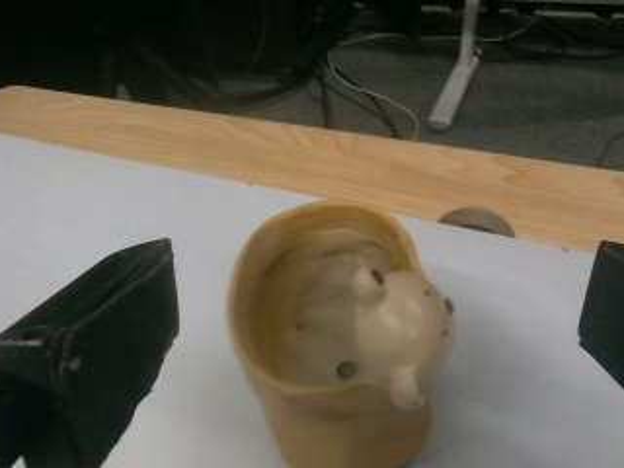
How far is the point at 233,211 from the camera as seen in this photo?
0.927 feet

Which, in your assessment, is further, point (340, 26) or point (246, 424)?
point (340, 26)

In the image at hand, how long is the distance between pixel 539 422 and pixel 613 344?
0.372 ft

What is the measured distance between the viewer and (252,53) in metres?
1.449

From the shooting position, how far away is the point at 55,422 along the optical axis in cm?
5.9

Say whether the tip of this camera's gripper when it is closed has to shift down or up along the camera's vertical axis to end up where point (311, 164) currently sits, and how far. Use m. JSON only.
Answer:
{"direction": "up", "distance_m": 0.061}

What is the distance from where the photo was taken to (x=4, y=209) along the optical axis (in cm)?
32.1

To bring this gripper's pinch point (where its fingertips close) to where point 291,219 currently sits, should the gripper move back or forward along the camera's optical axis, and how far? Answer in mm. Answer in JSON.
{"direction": "forward", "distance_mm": 52}

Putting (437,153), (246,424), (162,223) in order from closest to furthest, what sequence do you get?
(246,424) → (162,223) → (437,153)

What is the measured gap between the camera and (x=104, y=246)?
0.916 feet

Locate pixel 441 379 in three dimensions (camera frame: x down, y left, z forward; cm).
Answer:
(6.6, -5.9, 18.9)

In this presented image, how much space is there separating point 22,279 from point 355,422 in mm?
240

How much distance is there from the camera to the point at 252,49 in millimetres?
1436

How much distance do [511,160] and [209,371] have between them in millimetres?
251

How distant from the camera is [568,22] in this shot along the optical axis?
166.7 centimetres

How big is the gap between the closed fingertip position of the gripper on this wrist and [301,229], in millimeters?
60

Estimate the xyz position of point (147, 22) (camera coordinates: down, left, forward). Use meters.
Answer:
(-0.668, 0.517, 1.358)

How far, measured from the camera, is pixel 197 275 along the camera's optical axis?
9.88 inches

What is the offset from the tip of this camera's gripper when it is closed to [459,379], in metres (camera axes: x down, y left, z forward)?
(0.059, -0.052, 0.076)

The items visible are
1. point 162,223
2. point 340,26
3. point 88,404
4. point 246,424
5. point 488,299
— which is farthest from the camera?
point 340,26

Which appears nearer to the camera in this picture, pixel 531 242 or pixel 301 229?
pixel 301 229

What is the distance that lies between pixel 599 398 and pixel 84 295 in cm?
19.9

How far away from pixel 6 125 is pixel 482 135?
47.84 inches

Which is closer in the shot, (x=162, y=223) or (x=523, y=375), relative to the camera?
(x=523, y=375)

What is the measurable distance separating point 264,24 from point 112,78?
50.2 cm

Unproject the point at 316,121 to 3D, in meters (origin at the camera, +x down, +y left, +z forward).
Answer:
(-0.391, -0.019, 1.477)

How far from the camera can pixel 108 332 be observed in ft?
0.216
